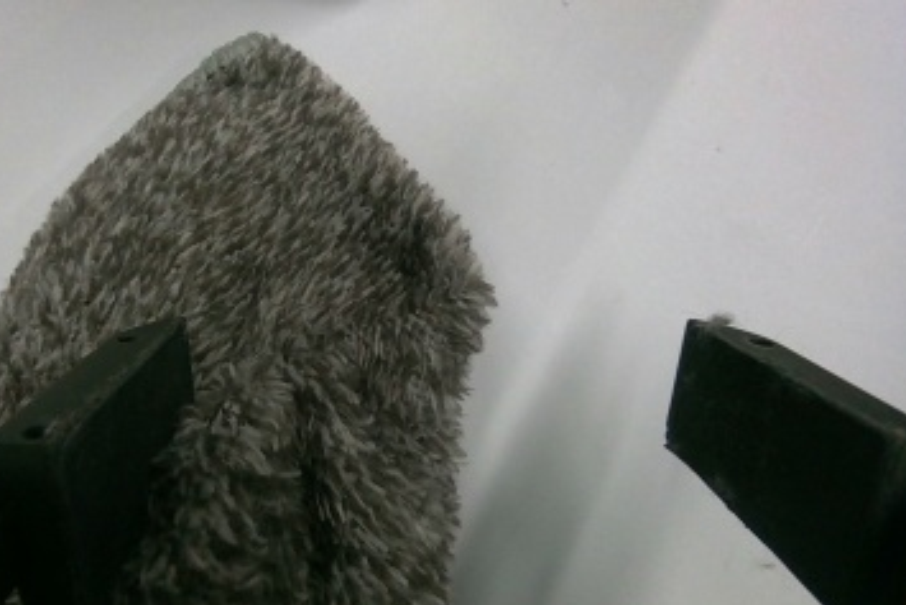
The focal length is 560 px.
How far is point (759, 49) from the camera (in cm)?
17.4
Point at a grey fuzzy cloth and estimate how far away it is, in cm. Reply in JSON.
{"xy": [253, 223], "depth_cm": 12.8}
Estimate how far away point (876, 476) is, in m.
0.06
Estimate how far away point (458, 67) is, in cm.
16.5
